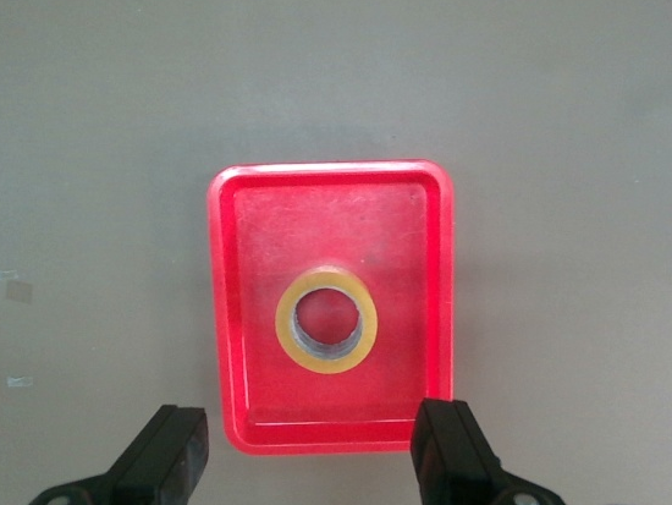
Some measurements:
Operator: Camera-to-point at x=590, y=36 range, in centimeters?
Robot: 51.3
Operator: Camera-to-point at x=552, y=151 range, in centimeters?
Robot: 52.8
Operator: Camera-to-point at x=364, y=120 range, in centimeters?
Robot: 52.9
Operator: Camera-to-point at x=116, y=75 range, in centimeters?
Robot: 52.9
